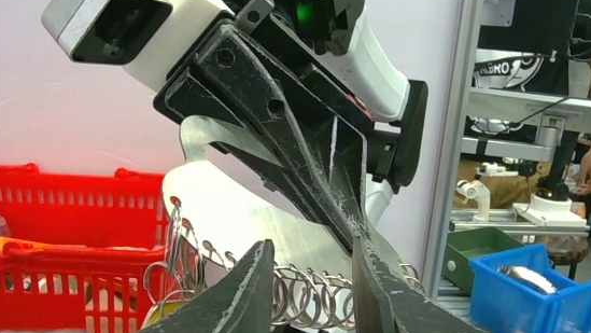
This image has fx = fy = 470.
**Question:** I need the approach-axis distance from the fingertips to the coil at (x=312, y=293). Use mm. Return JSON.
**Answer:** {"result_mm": 10}

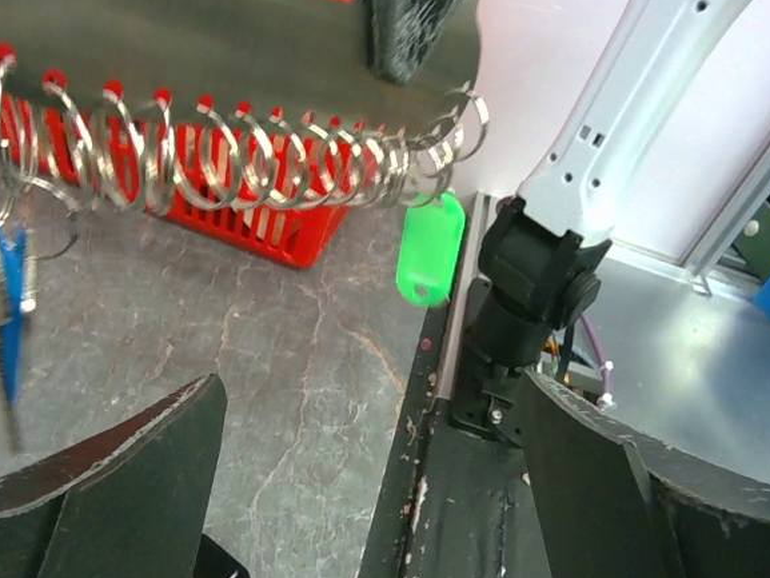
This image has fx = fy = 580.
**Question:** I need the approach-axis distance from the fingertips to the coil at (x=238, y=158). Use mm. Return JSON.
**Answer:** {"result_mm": 30}

